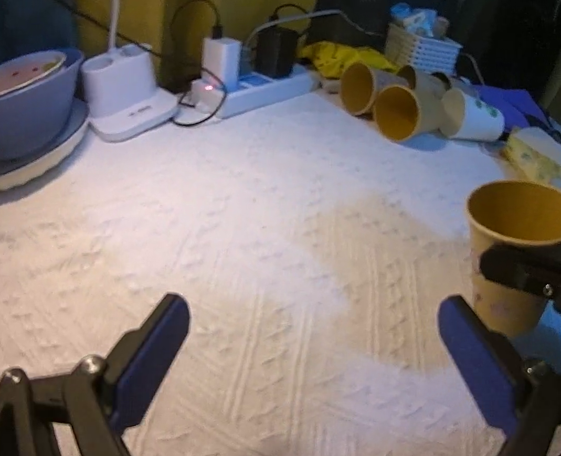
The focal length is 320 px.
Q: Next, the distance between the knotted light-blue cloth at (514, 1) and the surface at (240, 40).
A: There isn't a knotted light-blue cloth in this view.
Q: Point to a white cloth.
A: (235, 250)
